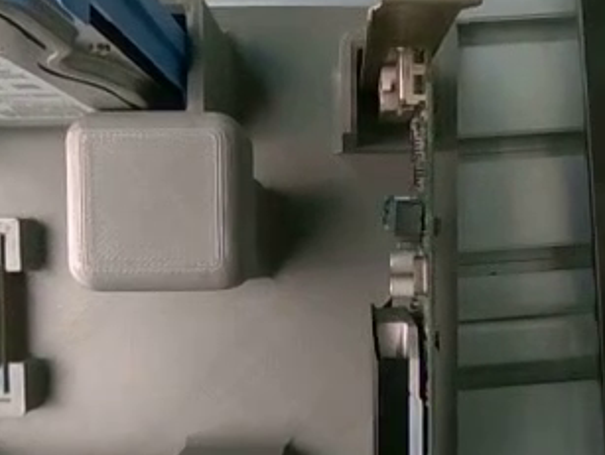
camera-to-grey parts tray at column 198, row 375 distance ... 267 mm
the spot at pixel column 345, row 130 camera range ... 227 mm
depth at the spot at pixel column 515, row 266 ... 266 mm
